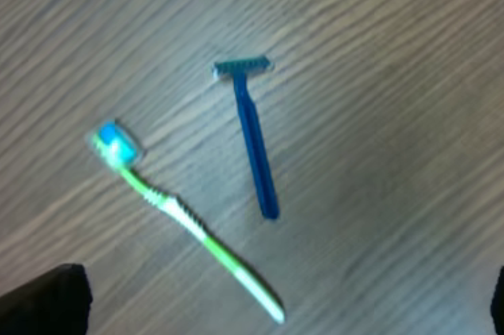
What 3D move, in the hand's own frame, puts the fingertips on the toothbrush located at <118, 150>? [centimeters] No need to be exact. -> 12 to the left, 7 down, 20 forward
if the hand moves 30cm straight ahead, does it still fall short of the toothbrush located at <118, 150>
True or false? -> false
